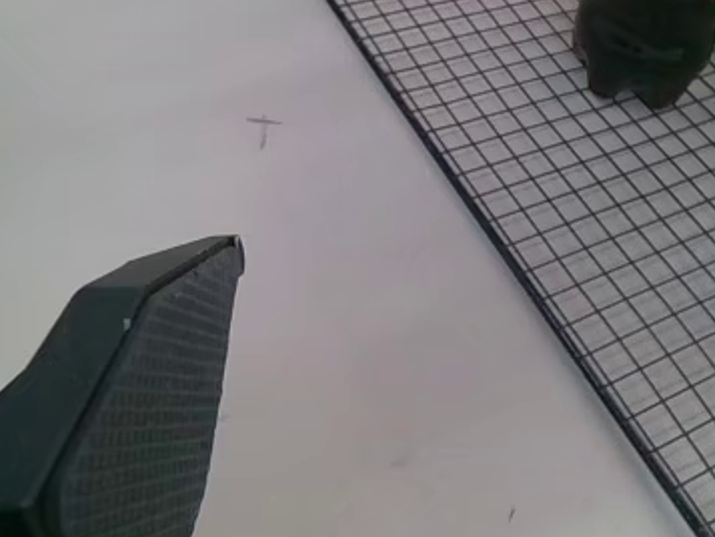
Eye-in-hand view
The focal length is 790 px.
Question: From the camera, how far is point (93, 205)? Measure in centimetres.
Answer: 29.2 cm

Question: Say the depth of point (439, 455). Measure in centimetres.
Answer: 24.4 cm

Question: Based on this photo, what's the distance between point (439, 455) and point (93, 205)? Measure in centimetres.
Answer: 15.1 cm

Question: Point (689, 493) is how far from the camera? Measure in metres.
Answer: 0.238 m

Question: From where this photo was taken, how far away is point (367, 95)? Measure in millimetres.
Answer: 332 mm

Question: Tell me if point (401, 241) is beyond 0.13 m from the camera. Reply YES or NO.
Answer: YES

